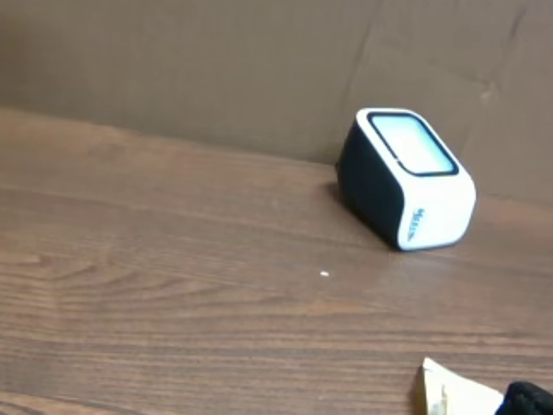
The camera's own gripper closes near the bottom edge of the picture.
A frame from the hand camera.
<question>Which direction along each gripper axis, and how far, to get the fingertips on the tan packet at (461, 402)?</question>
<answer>0.143 meters right, 0.151 meters down, 0.155 meters forward</answer>
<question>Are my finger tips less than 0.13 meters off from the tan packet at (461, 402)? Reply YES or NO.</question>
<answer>NO</answer>
